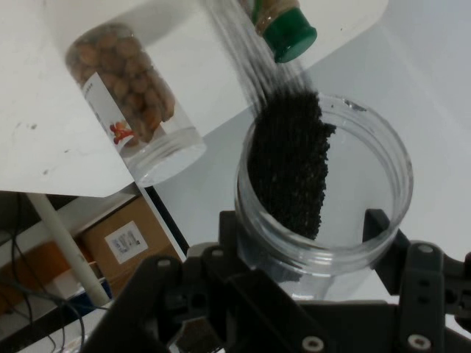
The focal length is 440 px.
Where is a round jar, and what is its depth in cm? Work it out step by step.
Position in the image: (133, 103)
Opposite edges: (89, 31), (176, 173)
Apparent span = √((176 - 89)² + (173 - 31)²) = 167 px
Physical span ≈ 12.9 cm
Depth = focal length · physical span / apparent span = 440 · 12.9 / 167 = 34.0 cm
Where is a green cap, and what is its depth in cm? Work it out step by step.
Position in the image: (290, 34)
Opposite edges: (272, 49), (308, 21)
Apparent span = √((308 - 272)² + (49 - 21)²) = 46 px
Physical span ≈ 3.2 cm
Depth = focal length · physical span / apparent span = 440 · 3.2 / 46 = 30.6 cm
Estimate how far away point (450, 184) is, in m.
1.038
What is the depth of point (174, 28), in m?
0.412
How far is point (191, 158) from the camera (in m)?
0.368
